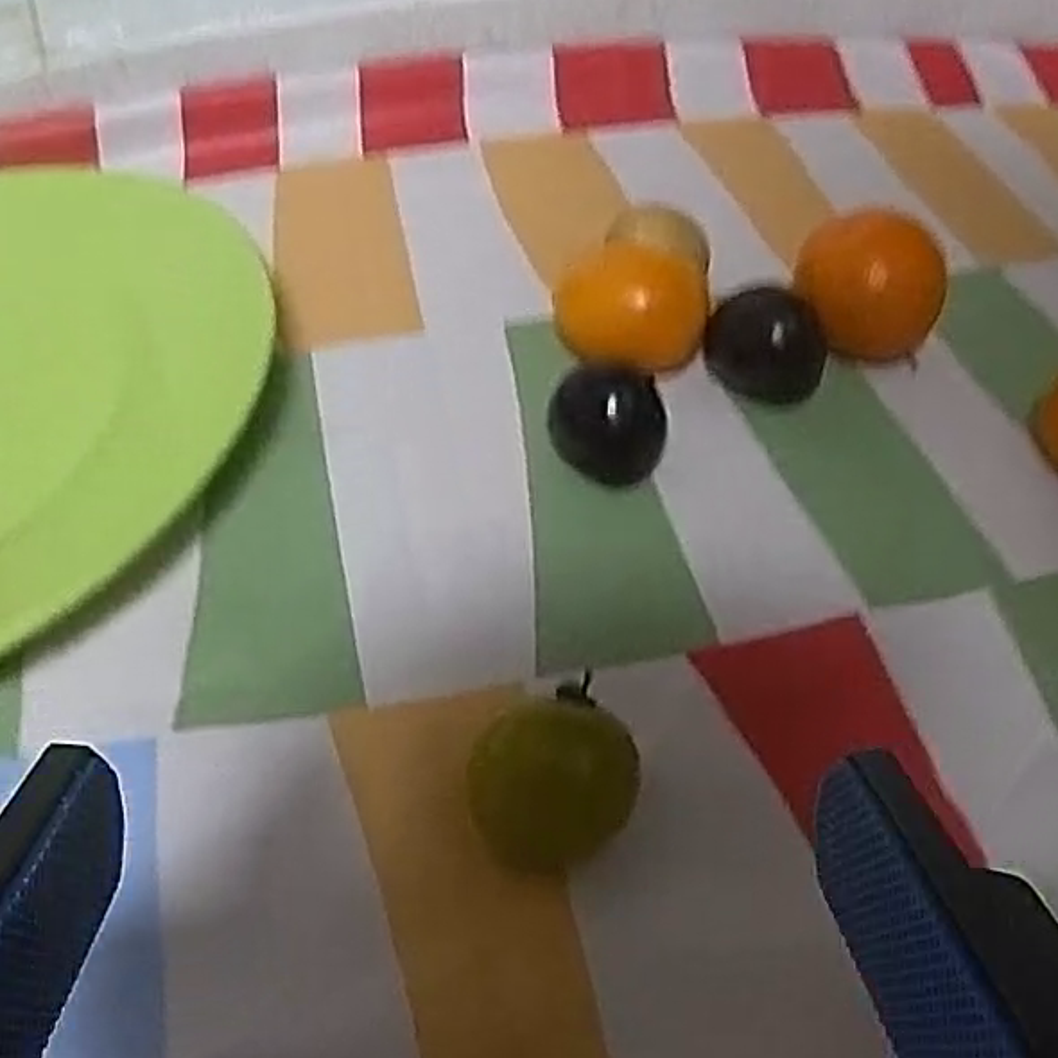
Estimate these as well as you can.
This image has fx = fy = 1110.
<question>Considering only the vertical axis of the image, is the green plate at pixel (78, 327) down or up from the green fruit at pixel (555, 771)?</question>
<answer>Up</answer>
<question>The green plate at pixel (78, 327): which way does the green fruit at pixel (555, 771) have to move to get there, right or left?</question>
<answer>Left</answer>
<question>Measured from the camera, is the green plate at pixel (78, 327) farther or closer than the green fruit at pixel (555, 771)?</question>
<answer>Farther</answer>
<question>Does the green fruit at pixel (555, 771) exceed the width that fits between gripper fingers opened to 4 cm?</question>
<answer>No</answer>
